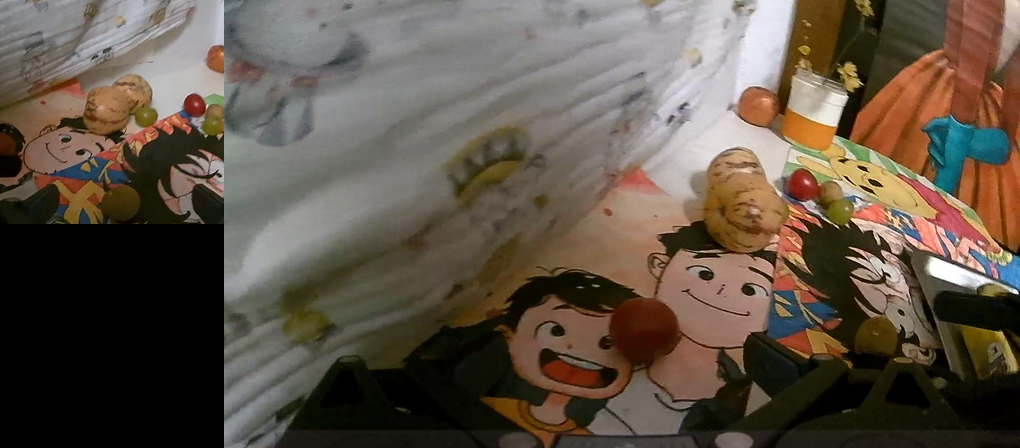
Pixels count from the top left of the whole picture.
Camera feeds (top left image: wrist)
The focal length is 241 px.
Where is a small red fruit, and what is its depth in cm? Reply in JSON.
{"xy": [194, 104], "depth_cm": 31.7}
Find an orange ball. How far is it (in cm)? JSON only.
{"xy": [221, 59], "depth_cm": 47.7}
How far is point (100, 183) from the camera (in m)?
0.21
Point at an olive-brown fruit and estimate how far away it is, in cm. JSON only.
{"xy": [121, 202], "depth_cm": 17.3}
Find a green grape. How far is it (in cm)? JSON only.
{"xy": [146, 116], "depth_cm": 28.9}
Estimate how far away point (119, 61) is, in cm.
38.1
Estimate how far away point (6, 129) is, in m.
0.27
